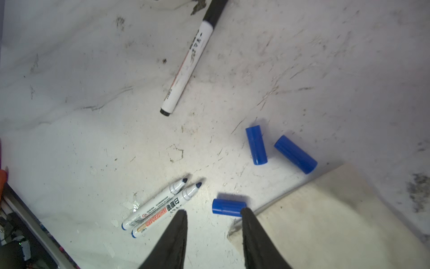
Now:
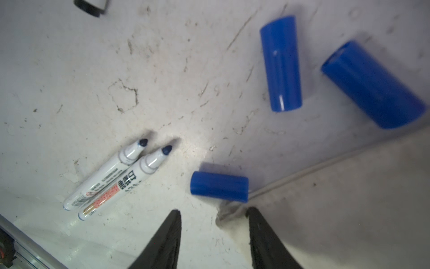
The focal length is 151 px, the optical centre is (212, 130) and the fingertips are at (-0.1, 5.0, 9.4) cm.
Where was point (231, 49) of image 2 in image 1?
[233, 133]
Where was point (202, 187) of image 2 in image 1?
[218, 210]
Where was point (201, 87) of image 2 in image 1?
[219, 150]
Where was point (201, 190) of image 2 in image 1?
[218, 211]
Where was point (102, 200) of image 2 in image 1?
[153, 219]
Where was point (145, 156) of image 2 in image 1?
[185, 189]
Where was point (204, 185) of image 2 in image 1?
[219, 208]
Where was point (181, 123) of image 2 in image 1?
[207, 169]
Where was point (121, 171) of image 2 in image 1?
[169, 199]
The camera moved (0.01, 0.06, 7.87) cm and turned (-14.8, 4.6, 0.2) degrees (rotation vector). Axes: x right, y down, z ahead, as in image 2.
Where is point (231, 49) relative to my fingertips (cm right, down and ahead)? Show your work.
Same point in image 1: (233, 133)
Lens distortion: small, but non-square pixels can throw off triangulation
Estimated depth ~ 7.6 cm
Right of the camera ~ 1.0 cm
Down from the camera ~ -3.8 cm
From the fingertips = (right, down, depth) - fingertips = (1.0, -3.8, 7.6) - (-0.1, 5.0, 9.4) = (1.1, -8.8, -1.8) cm
Between the fingers? no
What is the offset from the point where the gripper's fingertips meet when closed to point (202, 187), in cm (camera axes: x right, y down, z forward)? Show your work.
Same point in image 1: (218, 210)
Lens distortion: small, but non-square pixels can throw off triangulation
Estimated depth ~ 9.0 cm
Right of the camera ~ -0.6 cm
Down from the camera ~ 3.2 cm
From the fingertips = (right, down, depth) - fingertips = (-0.6, 3.2, 9.0) - (-0.1, 5.0, 9.4) = (-0.5, -1.8, -0.4) cm
Between the fingers? maybe
